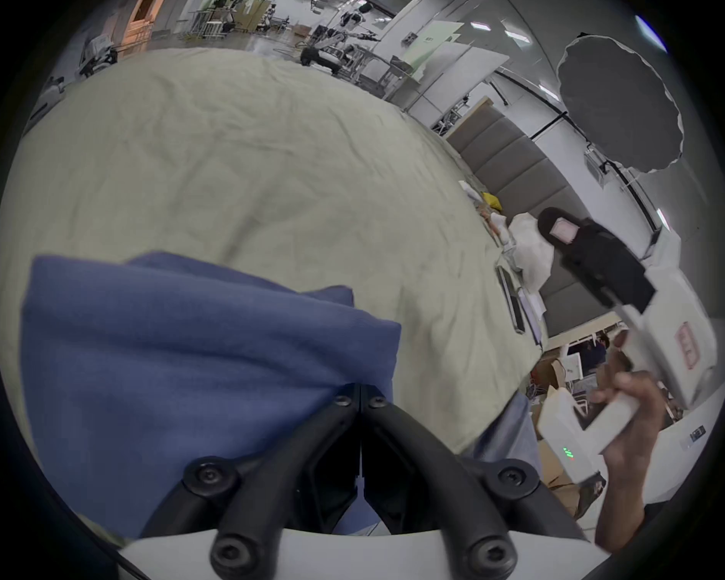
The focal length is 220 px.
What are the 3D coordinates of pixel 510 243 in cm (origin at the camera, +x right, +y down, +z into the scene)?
(46.2, -14.5, 56.5)

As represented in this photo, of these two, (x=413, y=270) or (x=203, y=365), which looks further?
(x=413, y=270)

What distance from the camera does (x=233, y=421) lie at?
90mm

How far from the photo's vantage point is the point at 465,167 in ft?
2.631

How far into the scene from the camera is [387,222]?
26.4 centimetres

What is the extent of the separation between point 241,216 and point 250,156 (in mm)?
93

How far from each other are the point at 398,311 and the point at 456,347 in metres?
0.096

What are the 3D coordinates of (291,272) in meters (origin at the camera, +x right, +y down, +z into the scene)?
(-0.055, -0.013, 0.162)

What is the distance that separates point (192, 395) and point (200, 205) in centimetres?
14.3

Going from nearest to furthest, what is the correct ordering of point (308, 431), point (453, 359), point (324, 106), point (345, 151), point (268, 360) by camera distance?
point (308, 431) < point (268, 360) < point (453, 359) < point (345, 151) < point (324, 106)

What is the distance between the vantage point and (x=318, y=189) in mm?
222

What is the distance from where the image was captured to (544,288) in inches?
24.57

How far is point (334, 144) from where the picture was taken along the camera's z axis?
290mm

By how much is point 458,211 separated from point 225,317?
0.505 meters

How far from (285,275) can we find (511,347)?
0.410m

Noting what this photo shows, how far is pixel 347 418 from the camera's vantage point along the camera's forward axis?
0.078 m

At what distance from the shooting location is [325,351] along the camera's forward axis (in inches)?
4.76

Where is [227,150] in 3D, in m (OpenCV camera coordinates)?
(-0.146, -0.152, 0.173)

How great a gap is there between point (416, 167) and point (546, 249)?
476mm

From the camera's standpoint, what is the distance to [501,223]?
62.7cm

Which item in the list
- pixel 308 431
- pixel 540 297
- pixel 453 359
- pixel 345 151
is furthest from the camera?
pixel 540 297

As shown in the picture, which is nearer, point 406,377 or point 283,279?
point 283,279
